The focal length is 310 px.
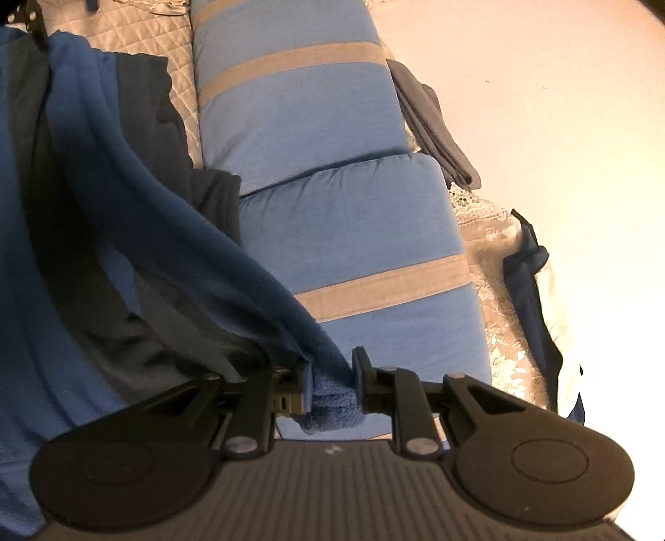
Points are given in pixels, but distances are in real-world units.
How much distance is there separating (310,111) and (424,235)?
9.23 inches

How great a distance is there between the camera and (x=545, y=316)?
39.7 centimetres

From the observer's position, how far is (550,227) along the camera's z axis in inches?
22.73

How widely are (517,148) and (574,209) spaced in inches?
7.84

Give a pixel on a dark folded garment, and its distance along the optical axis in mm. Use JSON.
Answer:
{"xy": [432, 125], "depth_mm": 477}

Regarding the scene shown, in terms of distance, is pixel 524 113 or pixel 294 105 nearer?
pixel 294 105

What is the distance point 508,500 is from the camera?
3.5 centimetres

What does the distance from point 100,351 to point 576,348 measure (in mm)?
650

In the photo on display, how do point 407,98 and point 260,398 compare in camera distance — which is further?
point 407,98

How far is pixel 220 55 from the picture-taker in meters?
0.374

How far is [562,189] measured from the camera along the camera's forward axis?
0.558 metres

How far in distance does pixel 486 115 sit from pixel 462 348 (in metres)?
0.578

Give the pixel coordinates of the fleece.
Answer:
[125,208]

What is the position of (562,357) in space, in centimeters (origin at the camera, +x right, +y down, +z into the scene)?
(37.6, 12.1, 39.2)

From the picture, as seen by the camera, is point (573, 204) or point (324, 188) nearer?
point (324, 188)

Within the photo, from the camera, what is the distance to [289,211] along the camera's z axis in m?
0.396

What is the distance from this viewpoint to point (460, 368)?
379 mm

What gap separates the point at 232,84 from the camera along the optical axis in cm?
37.8

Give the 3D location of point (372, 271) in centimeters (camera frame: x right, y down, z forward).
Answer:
(5.0, -1.5, 38.2)
